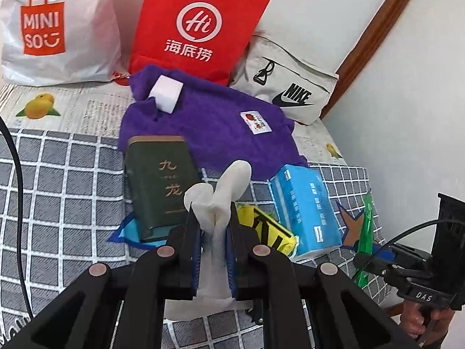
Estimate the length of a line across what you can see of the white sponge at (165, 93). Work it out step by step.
True size ~ 5.1 cm
Edges: (152, 88), (178, 99)
Size in pixels = sqrt((178 - 152)**2 + (99 - 88)**2) = 28 px
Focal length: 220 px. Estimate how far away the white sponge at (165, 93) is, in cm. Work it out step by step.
Distance from the camera = focal length * true size / size in pixels = 220 * 5.1 / 28 = 40.1 cm
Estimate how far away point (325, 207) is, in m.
0.329
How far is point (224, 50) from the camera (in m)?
0.422
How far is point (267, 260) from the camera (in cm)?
7.2
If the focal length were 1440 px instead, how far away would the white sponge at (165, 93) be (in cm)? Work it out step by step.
Distance from the camera = focal length * true size / size in pixels = 1440 * 5.1 / 28 = 262.3 cm
